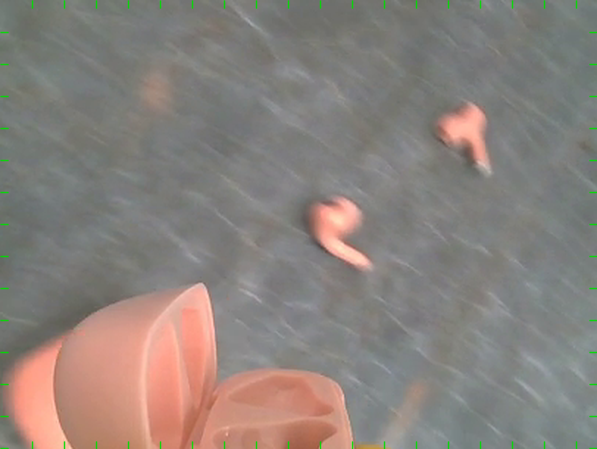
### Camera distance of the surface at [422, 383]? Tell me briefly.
Roughly 24.7 cm.

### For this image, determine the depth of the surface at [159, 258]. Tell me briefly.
22.1 cm from the camera.

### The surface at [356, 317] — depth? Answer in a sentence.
It's 24.5 cm away.

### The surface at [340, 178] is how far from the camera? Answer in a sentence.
The camera is 26.4 cm from the surface at [340, 178].

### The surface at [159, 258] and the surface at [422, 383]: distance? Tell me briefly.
Somewhere around 12.3 cm.

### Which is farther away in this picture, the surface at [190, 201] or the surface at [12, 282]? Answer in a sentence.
My answer is the surface at [190, 201].

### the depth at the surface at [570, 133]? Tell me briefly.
Depth: 33.1 cm.

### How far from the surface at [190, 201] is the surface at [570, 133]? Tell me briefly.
roughly 22.1 cm

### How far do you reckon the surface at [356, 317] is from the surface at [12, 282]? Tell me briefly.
approx 13.6 cm

